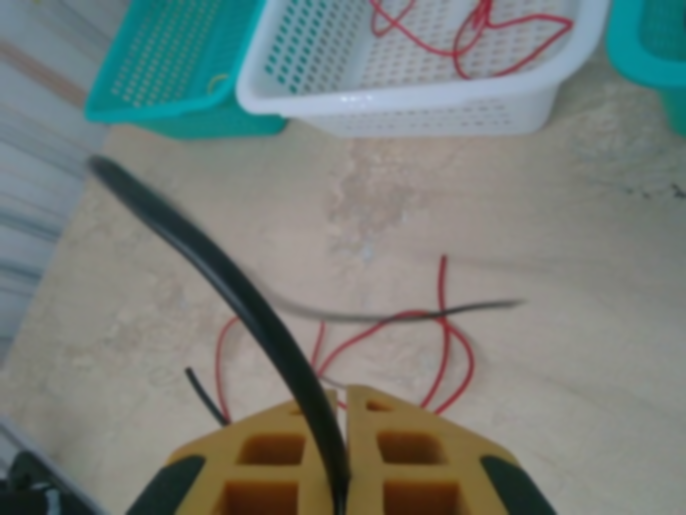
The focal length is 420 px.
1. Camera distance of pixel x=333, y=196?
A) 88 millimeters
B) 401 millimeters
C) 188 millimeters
B) 401 millimeters
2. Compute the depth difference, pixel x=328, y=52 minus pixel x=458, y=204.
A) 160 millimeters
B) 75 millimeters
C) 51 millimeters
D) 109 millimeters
B) 75 millimeters
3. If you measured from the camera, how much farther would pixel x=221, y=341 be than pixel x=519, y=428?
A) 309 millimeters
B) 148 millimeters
B) 148 millimeters
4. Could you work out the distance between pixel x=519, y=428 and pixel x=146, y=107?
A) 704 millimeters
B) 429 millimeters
B) 429 millimeters
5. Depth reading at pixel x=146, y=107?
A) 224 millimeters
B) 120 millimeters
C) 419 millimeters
C) 419 millimeters
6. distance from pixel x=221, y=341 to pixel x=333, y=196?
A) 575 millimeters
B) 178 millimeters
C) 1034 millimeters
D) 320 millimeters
B) 178 millimeters
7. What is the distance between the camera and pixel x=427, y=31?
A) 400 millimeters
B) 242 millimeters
A) 400 millimeters
